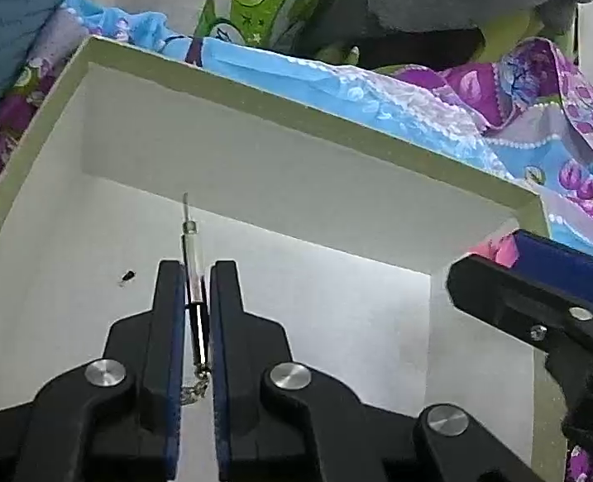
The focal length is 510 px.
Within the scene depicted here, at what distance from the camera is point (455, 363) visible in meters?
0.286

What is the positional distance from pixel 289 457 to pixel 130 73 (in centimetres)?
18.4

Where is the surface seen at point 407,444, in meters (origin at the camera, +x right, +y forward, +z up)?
(0.018, 0.073, -0.032)

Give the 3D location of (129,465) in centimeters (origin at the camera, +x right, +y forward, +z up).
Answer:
(-2.2, 6.7, -3.4)

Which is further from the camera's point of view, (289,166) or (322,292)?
(322,292)

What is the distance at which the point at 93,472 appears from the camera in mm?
64

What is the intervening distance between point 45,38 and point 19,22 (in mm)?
44

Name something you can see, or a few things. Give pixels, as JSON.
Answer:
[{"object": "thin metal pendant", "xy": [189, 238]}]

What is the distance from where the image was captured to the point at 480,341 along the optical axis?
27.1 centimetres

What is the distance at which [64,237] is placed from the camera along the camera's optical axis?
0.253m

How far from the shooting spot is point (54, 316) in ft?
0.773

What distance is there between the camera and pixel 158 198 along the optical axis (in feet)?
0.942

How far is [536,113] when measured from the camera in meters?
0.613

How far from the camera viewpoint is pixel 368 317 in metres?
0.308

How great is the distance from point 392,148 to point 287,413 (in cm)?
17.6

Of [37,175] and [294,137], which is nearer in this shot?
[37,175]

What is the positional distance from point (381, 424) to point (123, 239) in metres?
0.223

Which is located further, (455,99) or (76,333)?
(455,99)
